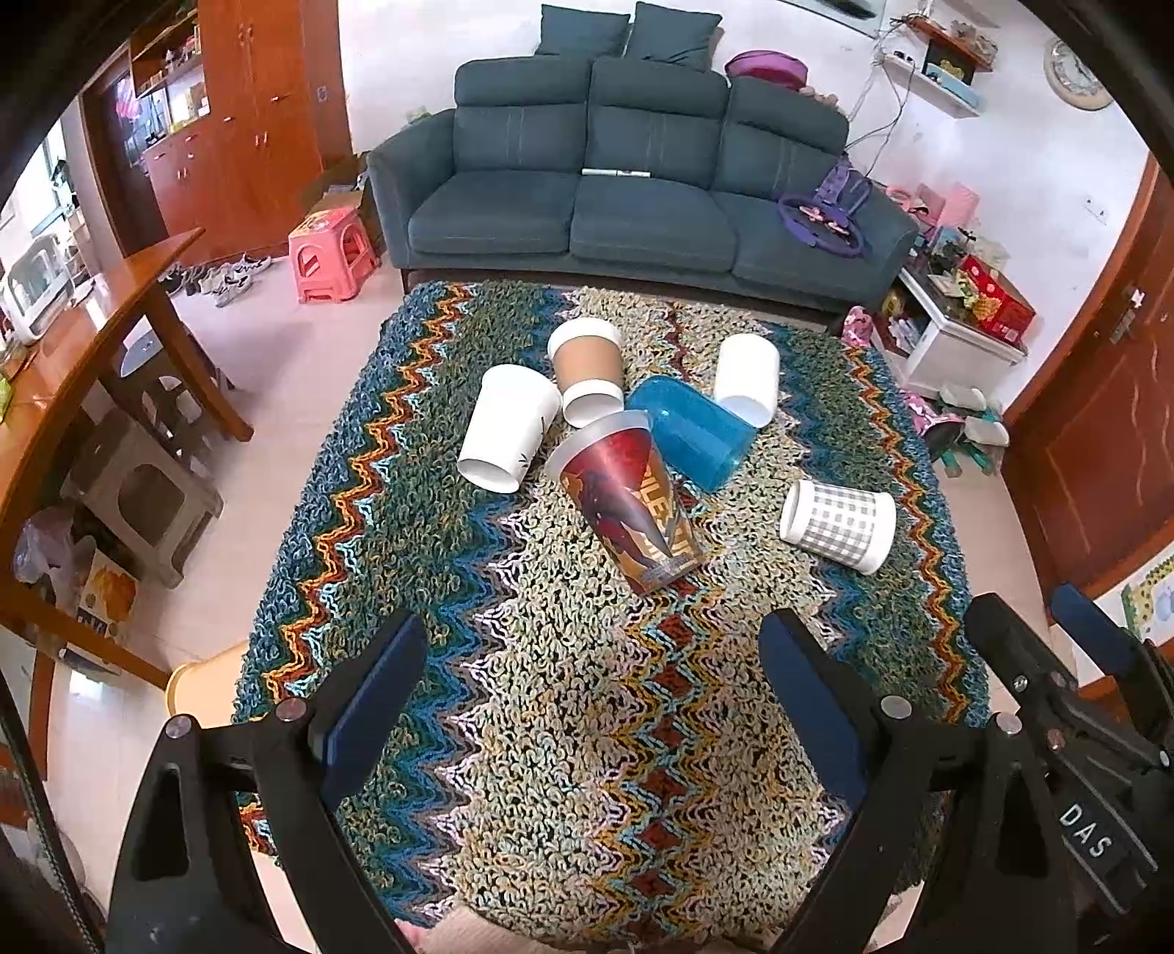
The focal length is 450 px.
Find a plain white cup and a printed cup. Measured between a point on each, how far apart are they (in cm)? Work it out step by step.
Plain white cup: at (515, 409), depth: about 33.8 cm
Printed cup: at (609, 465), depth: about 29.6 cm
Gap across the image: about 8.3 cm
Depth gap = 33.8 - 29.6 = 4.2 cm
Straight-line distance = sqrt(gap across the image^2 + depth gap^2) = sqrt(8.3^2 + 4.2^2) = 9.3 cm
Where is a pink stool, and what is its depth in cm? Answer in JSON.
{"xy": [332, 256], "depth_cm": 140.6}
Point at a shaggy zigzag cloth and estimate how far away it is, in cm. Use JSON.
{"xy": [593, 766], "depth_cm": 25.2}
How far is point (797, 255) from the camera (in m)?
1.28
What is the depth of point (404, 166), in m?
1.18
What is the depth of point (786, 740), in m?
0.27
